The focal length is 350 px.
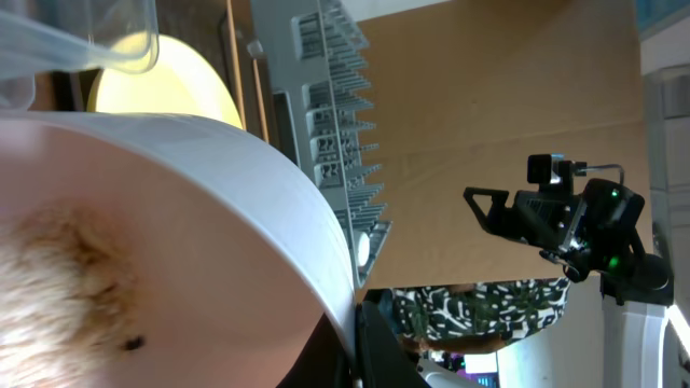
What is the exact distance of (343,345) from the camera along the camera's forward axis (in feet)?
0.227

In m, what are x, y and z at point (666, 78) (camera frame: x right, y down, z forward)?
(2.147, -0.783, 2.336)

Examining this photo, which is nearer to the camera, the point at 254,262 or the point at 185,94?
the point at 254,262

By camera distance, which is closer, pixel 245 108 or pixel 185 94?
pixel 185 94

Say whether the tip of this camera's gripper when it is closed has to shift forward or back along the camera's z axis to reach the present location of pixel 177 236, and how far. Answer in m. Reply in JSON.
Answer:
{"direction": "forward", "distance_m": 0.032}

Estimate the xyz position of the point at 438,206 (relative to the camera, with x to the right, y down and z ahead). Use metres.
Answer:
(0.269, 0.036, 1.042)

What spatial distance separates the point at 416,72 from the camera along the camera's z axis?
3.338 feet

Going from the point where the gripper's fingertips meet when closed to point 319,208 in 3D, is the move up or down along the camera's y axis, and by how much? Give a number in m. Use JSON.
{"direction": "up", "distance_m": 0.030}

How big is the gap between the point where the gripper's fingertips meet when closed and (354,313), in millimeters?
14

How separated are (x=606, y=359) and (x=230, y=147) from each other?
1.925ft

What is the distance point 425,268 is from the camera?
1072 millimetres

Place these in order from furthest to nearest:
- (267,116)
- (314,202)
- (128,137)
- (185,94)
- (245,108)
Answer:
(267,116) → (245,108) → (185,94) → (314,202) → (128,137)

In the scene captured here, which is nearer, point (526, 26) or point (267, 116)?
point (267, 116)

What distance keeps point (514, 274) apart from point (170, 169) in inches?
43.78

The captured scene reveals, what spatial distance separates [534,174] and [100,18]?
50.2 centimetres

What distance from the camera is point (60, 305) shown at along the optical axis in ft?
0.374

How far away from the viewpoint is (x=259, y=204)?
73 mm

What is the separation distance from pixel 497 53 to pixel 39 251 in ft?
3.549

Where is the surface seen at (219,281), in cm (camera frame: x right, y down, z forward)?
(-5.0, 3.4, 13.5)

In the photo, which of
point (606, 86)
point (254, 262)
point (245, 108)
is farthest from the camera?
point (606, 86)

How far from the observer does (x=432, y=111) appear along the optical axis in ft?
3.345

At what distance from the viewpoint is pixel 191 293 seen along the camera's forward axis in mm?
138

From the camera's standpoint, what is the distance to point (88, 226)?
118mm

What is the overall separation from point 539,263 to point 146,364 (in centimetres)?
107.9

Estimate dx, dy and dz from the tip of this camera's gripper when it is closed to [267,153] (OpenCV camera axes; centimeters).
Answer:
(-2.1, -4.5, 0.3)

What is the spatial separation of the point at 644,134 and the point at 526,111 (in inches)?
11.72

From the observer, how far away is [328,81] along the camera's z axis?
1.650 feet
